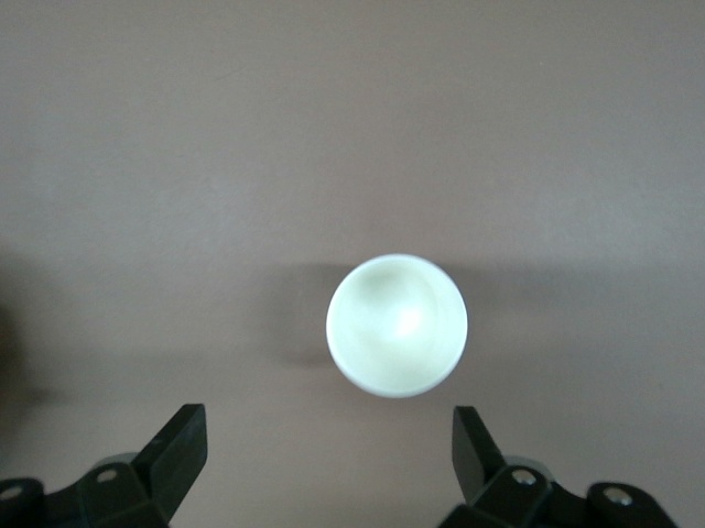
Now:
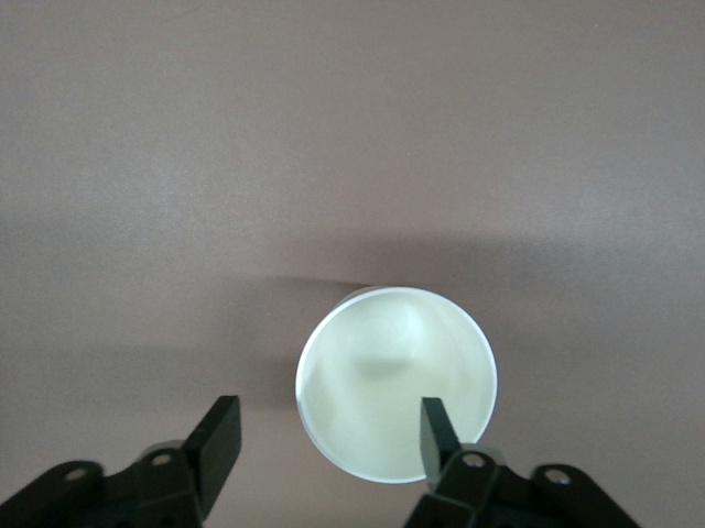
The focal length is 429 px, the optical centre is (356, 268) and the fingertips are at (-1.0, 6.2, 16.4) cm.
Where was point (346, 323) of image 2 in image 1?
[358, 296]
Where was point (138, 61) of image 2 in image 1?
[199, 107]
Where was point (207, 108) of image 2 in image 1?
[251, 139]
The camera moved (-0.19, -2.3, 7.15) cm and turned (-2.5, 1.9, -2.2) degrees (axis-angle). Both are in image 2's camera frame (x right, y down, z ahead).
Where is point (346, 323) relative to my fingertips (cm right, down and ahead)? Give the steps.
In image 1: (358, 296)
Lens distortion: small
Corrected for the turn = (358, 296) rotated by (2.5, -1.9, 2.2) degrees = (343, 277)
Disparity in y = 277 − 323 = -46 px
Pixels from centre = 277 − 268 = 9 px
Depth = (focal length × move down − pixels from centre × move ahead) ÷ disparity = (429 × (-2.3) − 9 × 7.15) ÷ (-46) = (-986.7 − 64.35) ÷ (-46) = -1051.05 ÷ (-46) = 22.8 cm
Right of the camera = (x − centre x) × depth ÷ focal length = (346 − 356) × 22.8 ÷ 429 = -0.5 cm
Down from the camera = (y − centre y) × depth ÷ focal length = (323 − 268) × 22.8 ÷ 429 = 2.9 cm
Offset = (right, down, depth) − fingertips = (-0.5, 2.9, 22.8) − (-1.0, 6.2, 16.4) = (0.5, -3.3, 6.4) cm
Would closing now pinch that exact spot? no
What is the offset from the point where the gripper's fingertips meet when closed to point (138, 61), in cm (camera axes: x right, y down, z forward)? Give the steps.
In image 1: (199, 107)
Lens distortion: small
Corrected for the turn = (199, 107) rotated by (2.5, -1.9, 2.2) degrees = (187, 77)
Disparity in x = 187 − 138 = 49 px
Pixels from centre = 187 − 356 = -169 px
Depth = (focal length × move right − pixels from centre × move ahead) ÷ disparity = (429 × (-0.19) − (-169) × 7.15) ÷ 49 = (-81.51 − (-1208.35)) ÷ 49 = 1126.84 ÷ 49 = 23.0 cm
Right of the camera ≈ -11.8 cm
Down from the camera ≈ -11.4 cm
Offset = (right, down, depth) − fingertips = (-11.8, -11.4, 23.0) − (-1.0, 6.2, 16.4) = (-10.8, -17.6, 6.6) cm
Would closing now pinch that exact spot? no
